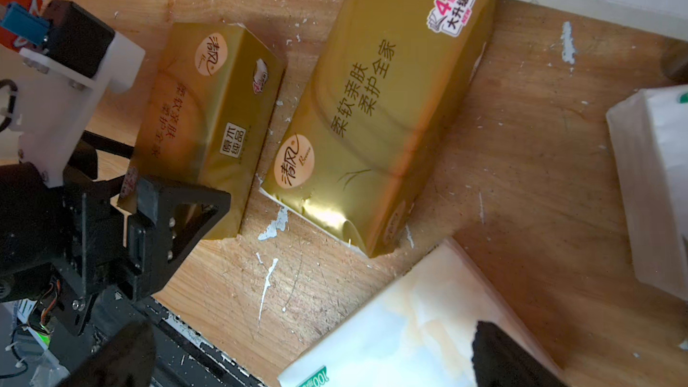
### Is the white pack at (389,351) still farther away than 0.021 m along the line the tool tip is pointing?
Yes.

